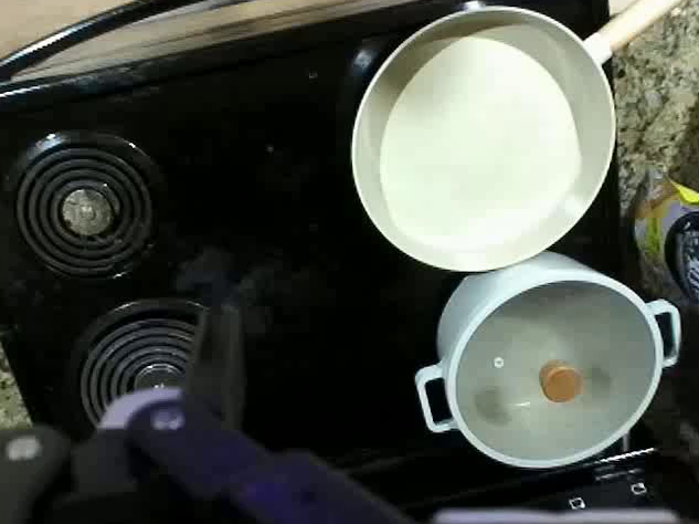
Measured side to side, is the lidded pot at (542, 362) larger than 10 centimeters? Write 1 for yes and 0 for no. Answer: 1
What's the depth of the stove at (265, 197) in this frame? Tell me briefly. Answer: The stove at (265, 197) has a depth from the camera of 91.1 centimeters.
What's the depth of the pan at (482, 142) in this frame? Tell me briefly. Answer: From the viewpoint of this photo, the pan at (482, 142) is 95.2 centimeters away.
